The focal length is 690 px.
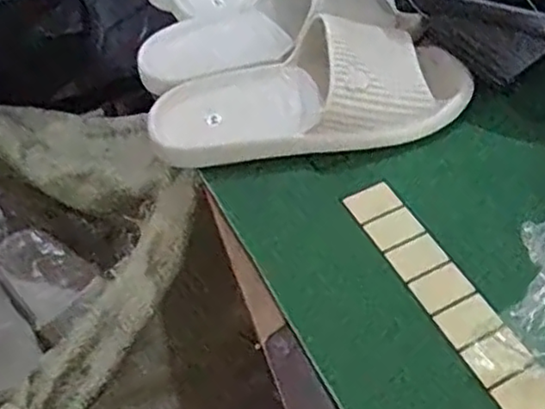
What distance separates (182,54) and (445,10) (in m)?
0.253

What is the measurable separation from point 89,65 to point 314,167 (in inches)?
23.83

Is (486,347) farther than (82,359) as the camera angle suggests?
No

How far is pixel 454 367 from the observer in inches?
16.99

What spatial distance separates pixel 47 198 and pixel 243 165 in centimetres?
49.9

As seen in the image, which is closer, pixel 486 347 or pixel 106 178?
pixel 486 347

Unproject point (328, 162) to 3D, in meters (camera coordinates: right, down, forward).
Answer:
(0.046, -0.035, 0.563)

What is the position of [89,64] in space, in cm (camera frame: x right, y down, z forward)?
(-27.0, -20.9, 104.9)

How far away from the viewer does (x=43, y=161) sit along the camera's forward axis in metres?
0.967

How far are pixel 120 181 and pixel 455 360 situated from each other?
576 millimetres

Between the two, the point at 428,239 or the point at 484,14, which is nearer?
the point at 428,239

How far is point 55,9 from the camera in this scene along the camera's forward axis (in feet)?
3.672

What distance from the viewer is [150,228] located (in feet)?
2.181

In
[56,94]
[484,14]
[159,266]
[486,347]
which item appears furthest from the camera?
[56,94]

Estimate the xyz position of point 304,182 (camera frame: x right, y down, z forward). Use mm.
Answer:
(26, -17, 548)

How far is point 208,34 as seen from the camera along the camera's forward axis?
0.679m

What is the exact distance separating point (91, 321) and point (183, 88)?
0.711ft

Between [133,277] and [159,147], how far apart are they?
136 millimetres

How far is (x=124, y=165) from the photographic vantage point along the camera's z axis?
2.953 ft

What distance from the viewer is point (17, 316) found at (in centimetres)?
88.8

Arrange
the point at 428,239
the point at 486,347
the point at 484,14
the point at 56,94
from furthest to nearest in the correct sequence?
the point at 56,94, the point at 484,14, the point at 428,239, the point at 486,347

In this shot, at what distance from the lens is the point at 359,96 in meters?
0.551

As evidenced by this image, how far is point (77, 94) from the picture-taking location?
1.097 metres
